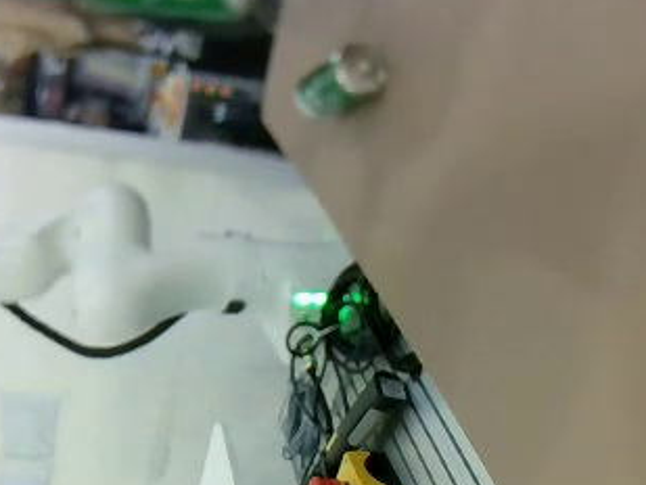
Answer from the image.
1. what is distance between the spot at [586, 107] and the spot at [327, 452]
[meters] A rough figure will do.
0.68
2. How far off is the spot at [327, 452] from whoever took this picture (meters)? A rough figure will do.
0.97
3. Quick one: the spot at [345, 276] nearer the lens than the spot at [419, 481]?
No
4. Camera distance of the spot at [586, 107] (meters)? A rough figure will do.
0.42
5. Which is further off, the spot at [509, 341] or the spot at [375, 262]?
spot at [375, 262]
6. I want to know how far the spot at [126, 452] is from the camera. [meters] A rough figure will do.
2.19
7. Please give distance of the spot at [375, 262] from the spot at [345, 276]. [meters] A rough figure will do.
0.36
